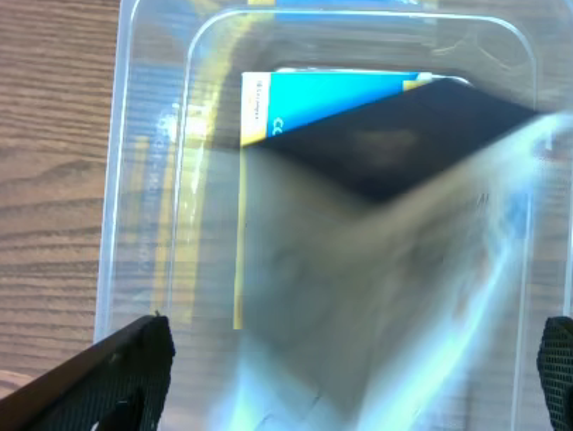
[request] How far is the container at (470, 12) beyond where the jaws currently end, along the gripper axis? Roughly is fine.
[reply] Roughly 151 millimetres ahead of the tips.
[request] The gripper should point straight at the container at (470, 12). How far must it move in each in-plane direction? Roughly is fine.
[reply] It needs 55 millimetres right and 52 millimetres up.
